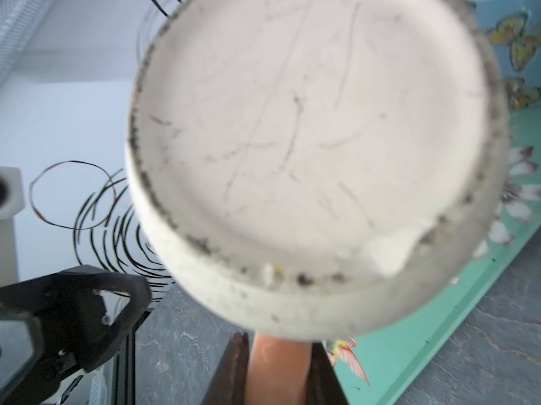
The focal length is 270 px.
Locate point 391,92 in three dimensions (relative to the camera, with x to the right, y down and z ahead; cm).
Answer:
(2.7, -2.3, 5.7)

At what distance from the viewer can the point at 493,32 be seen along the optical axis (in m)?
0.195

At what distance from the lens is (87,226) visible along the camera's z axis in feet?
1.564

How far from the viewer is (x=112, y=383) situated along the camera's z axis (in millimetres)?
489

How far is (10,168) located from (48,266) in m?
0.398

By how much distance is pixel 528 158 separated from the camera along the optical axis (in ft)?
0.707

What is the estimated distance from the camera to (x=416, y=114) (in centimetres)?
5.5

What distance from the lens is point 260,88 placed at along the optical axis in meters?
0.062

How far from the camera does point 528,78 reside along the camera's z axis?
0.209 m

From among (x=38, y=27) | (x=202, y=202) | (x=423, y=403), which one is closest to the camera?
(x=202, y=202)

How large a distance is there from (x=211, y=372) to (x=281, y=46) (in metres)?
0.380

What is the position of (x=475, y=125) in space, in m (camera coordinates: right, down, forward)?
(0.041, -0.014, 0.051)

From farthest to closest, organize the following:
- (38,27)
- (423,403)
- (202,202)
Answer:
(38,27), (423,403), (202,202)

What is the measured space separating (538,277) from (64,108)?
22.13 inches

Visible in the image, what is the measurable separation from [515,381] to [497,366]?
0.034 ft

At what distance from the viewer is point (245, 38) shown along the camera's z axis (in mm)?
65

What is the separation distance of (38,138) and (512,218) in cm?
57.3

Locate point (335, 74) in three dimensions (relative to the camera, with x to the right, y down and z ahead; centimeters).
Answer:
(1.5, -2.8, 6.0)

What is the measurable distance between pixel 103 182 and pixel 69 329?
330mm

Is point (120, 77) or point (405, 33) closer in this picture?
point (405, 33)

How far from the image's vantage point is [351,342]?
24.5 centimetres

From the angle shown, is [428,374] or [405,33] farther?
[428,374]

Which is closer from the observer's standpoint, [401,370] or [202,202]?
[202,202]
